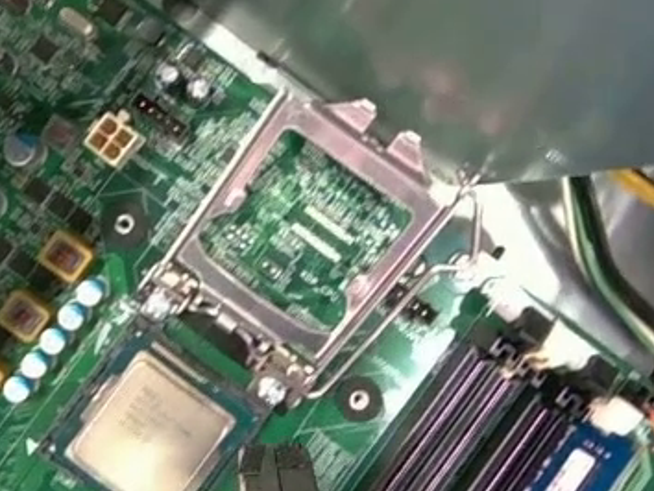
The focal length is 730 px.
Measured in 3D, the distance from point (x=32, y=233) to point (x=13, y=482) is 64 mm.
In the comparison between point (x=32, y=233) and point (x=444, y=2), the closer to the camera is point (x=444, y=2).
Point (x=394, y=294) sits 189 mm from the camera.
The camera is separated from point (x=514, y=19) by 94 mm.
